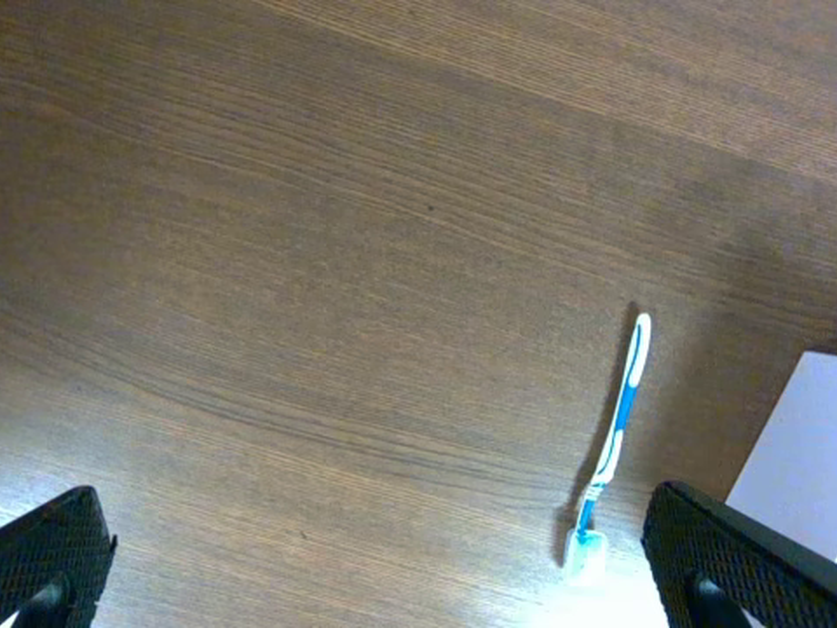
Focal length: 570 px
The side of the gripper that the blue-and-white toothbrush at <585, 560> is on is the right.
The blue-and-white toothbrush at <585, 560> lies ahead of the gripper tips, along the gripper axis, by 20.6 cm.
